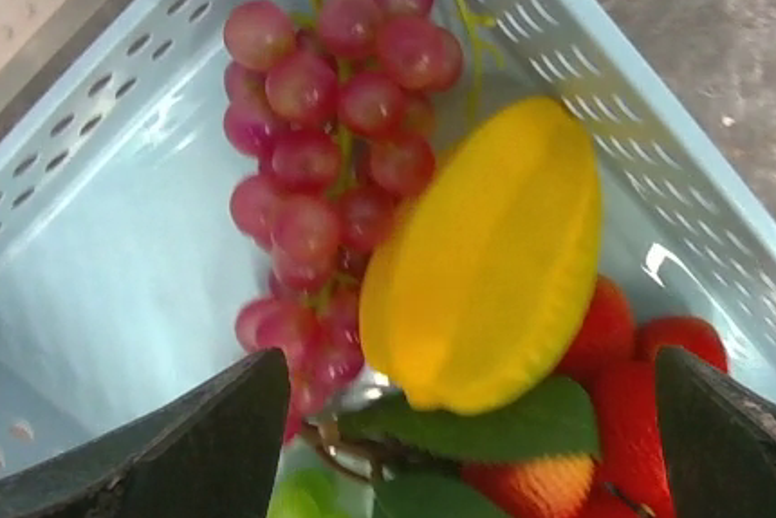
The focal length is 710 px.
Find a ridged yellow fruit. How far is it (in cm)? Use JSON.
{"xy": [486, 257], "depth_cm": 17.5}
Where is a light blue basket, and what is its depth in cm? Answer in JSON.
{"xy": [55, 322], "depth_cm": 22.9}
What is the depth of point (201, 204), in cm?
22.4
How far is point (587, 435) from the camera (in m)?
0.184
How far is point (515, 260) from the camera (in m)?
0.178
